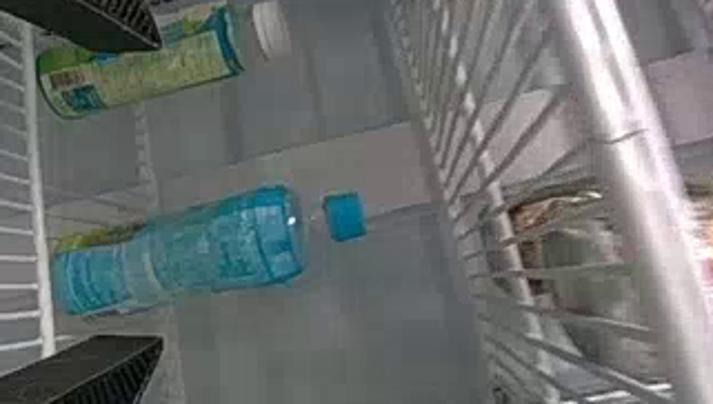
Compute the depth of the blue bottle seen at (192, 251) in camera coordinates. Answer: Looks like 28.8 cm.
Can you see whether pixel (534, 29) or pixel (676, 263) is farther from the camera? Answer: Pixel (534, 29), I'd say.
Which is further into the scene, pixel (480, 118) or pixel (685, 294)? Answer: Pixel (480, 118) is deeper.
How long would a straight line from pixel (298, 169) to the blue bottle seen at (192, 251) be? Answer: Best guess: 20.6 cm.
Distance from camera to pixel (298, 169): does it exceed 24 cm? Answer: Yes.
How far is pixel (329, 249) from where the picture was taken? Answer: Pixel (329, 249) sits about 47.8 cm away.
